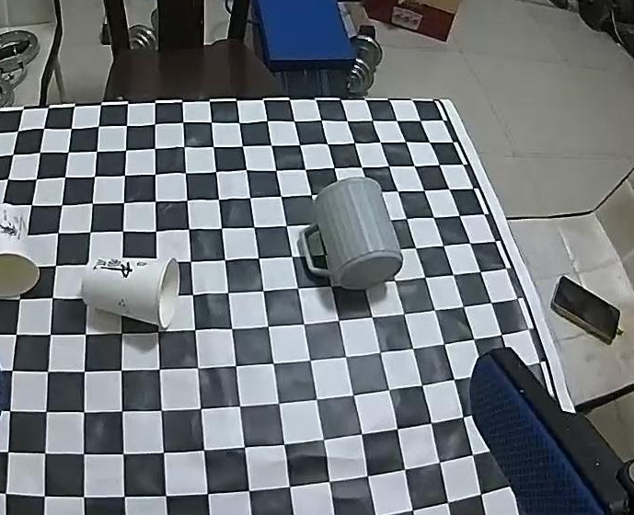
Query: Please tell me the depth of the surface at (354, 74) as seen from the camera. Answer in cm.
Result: 175.1
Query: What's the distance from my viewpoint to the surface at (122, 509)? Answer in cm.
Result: 44.4
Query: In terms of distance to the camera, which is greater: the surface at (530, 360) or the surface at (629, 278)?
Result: surface at (629, 278)
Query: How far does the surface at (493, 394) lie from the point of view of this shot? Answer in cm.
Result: 11.2
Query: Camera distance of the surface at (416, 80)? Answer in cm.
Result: 191.6
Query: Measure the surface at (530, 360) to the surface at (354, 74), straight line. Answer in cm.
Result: 134.8
